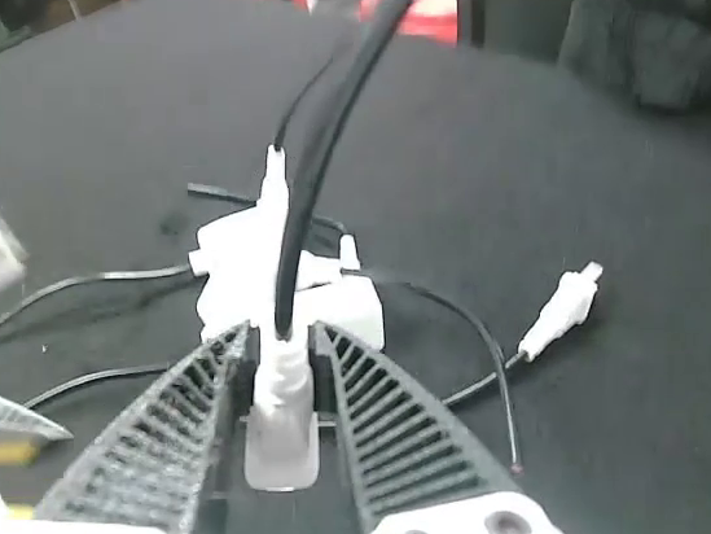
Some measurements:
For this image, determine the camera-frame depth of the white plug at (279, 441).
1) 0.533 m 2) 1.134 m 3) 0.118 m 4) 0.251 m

3

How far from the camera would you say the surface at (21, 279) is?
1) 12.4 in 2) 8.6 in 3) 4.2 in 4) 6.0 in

1

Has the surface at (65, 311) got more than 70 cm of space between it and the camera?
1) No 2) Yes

1

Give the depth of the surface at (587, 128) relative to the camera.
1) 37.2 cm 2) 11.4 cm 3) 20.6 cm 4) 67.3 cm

1

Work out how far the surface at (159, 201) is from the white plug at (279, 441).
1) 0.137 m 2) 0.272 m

2

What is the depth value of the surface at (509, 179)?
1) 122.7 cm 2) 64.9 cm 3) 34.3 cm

3

